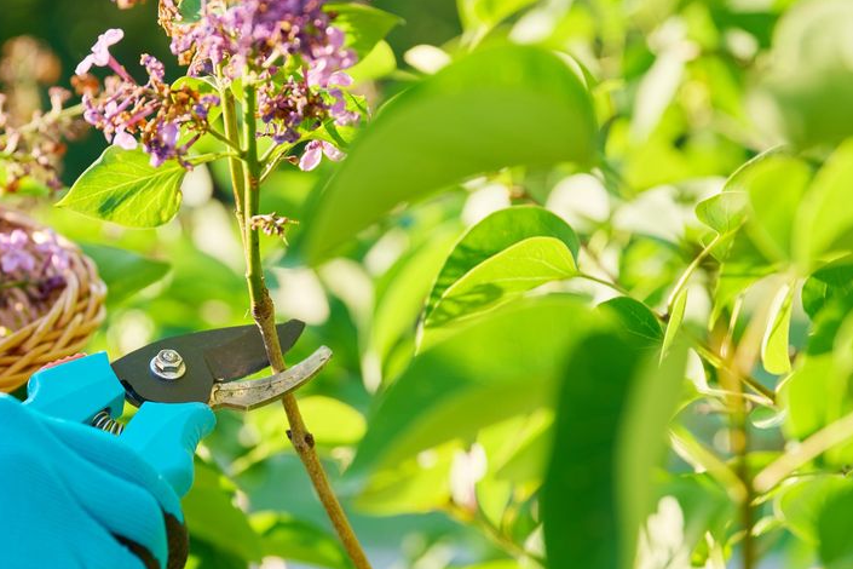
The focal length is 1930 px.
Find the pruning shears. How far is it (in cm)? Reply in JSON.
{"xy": [172, 390], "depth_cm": 76.7}
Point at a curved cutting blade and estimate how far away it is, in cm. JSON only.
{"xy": [200, 362], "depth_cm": 77.2}
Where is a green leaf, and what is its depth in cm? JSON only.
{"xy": [601, 494], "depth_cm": 50.1}
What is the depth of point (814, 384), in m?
0.582
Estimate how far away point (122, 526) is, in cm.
66.5
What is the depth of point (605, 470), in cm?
50.2
